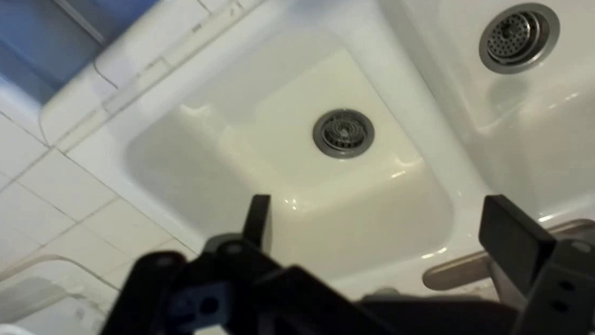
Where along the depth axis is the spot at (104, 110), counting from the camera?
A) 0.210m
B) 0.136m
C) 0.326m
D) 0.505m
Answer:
D
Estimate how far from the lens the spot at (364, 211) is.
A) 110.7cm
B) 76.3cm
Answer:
B
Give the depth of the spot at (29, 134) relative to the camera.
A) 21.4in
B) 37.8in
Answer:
A
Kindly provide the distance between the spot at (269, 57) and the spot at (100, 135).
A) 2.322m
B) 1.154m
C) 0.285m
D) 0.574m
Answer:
C
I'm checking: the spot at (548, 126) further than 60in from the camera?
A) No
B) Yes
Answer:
A
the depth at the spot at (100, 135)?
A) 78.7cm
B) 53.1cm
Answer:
B
